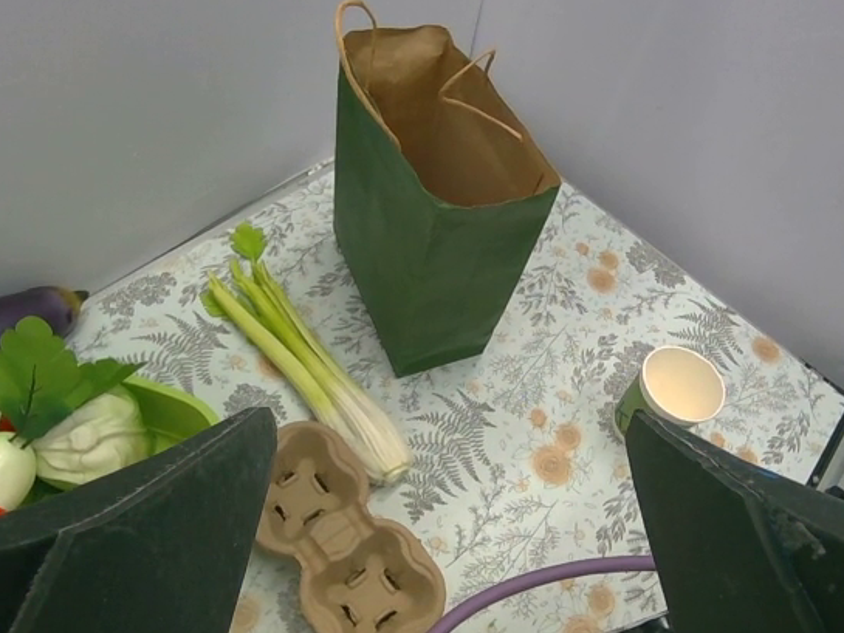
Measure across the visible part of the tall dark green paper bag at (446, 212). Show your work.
True size ≈ 33.1 cm
Endpoints: (445, 363), (448, 32)
Size in pixels = sqrt((448 - 445)^2 + (363 - 32)^2) = 331 px
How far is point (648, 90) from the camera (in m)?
0.78
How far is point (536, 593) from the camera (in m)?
0.58
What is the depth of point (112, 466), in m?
0.47
